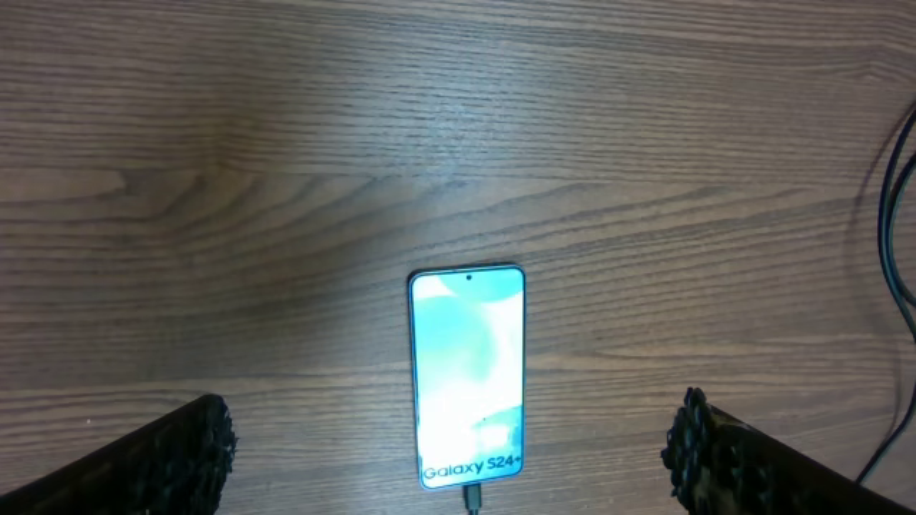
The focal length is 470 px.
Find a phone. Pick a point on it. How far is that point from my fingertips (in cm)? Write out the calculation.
Where the fingertips would meet: pixel (454, 422), depth ≈ 9.5 cm
Phone: pixel (465, 302), depth ≈ 29.4 cm
Ahead = object depth − fingertip depth = 29.4 − 9.5 = 19.9 cm
Right of the fingertips ≈ 0.5 cm
Down from the fingertips ≈ -0.6 cm
Distance = √(ahead² + right² + down²) = √(19.9² + 0.5² + (-0.6)²) = 19.9 cm
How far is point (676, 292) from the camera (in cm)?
33.9
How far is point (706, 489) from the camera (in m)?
0.086
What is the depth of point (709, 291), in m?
0.345
